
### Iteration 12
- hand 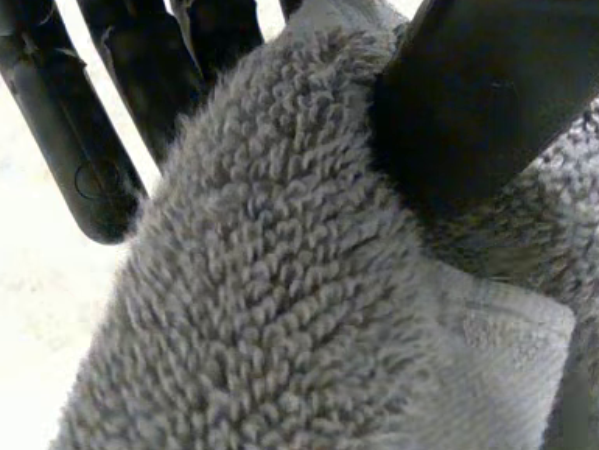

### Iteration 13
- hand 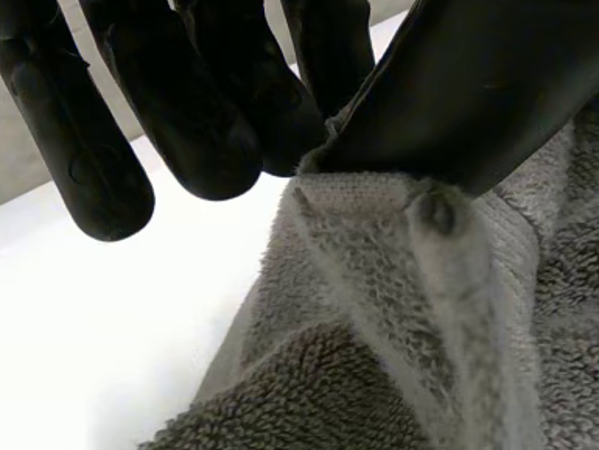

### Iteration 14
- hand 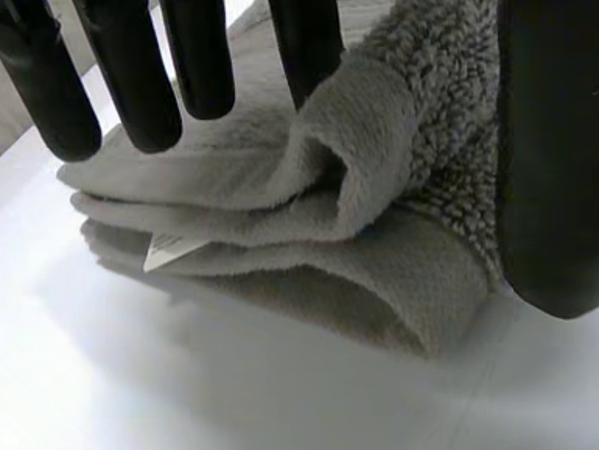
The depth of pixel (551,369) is 235 mm.
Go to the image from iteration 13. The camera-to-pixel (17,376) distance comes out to 318 mm.
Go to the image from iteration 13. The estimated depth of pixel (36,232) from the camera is 494 mm.
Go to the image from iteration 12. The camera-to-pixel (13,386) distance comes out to 562 mm.
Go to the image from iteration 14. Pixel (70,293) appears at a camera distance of 366 mm.
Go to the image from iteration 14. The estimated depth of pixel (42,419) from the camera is 300 mm.
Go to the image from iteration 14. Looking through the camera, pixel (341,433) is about 244 mm away.
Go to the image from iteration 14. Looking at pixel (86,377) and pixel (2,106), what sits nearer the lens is pixel (86,377).
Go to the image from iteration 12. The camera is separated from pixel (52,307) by 588 mm.
